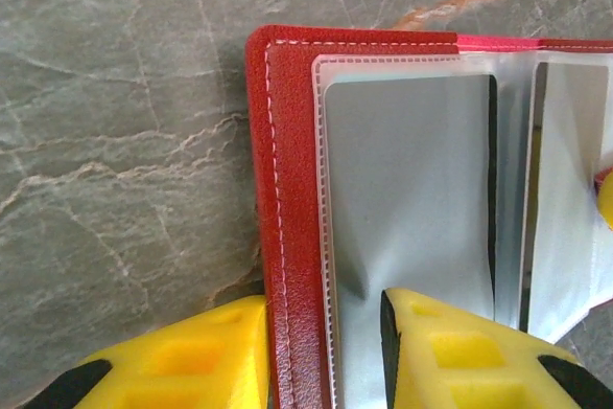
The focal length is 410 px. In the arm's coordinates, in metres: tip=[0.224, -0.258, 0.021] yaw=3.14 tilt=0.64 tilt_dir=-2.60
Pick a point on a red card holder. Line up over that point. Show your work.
Red card holder: at (281, 52)
Where the gripper would land: (332, 310)
Offset right in the image ~ -0.011 m
Offset up in the image ~ 0.057 m
Image right, in the arm's axes = (cos(yaw), sin(yaw)) = (cos(3.14), sin(3.14)) = (-1.000, 0.002)
Image up, in the arm's axes = (-sin(yaw), cos(yaw)) = (-0.002, -1.000)
Move = offset right * image right + offset up * image up = -0.011 * (-1.000, 0.002) + 0.057 * (-0.002, -1.000) = (0.011, -0.057) m
New position = tip + move = (0.224, -0.258) + (0.011, -0.057) = (0.235, -0.315) m
Length of the move = sqrt(0.011**2 + (-0.057)**2) = 0.058 m
Lined up already (within 0.02 m)? 0.058 >= 0.02, so no
